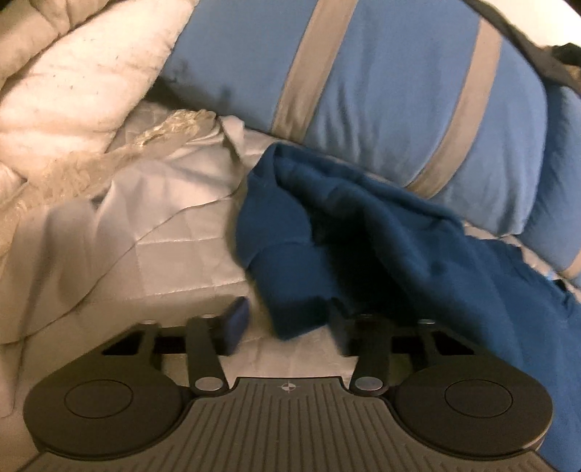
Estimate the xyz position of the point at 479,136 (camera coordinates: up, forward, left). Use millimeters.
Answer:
(138, 266, -250)

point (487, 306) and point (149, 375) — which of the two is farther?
point (487, 306)

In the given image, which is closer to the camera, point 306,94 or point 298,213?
point 298,213

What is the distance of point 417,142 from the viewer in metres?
0.29

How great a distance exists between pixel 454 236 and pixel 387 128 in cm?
17.7

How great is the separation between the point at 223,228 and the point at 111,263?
9.2 centimetres

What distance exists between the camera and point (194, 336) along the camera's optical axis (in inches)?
3.33

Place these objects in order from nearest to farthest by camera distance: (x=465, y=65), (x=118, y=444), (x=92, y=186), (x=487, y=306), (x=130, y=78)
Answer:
(x=118, y=444) → (x=487, y=306) → (x=92, y=186) → (x=130, y=78) → (x=465, y=65)

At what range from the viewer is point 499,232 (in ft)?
1.07

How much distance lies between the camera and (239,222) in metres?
0.20

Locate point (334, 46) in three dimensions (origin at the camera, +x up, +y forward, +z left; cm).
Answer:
(22.3, 24.6, -5.4)

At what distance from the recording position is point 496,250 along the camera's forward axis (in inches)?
10.40

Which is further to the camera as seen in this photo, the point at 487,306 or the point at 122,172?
the point at 122,172

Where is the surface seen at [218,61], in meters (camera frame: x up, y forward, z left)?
(0.212, 0.257, 0.081)

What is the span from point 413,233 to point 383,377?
5.12 inches

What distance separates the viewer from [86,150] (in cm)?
18.6

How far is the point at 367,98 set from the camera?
0.27m

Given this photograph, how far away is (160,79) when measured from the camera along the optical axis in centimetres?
27.7

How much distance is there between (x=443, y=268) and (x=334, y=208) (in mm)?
84

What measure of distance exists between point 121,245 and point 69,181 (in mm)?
79

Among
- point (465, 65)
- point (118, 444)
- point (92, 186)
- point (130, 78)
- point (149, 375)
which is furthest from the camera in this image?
point (465, 65)

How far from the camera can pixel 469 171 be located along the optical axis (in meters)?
0.29

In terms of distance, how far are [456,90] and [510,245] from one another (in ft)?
0.70
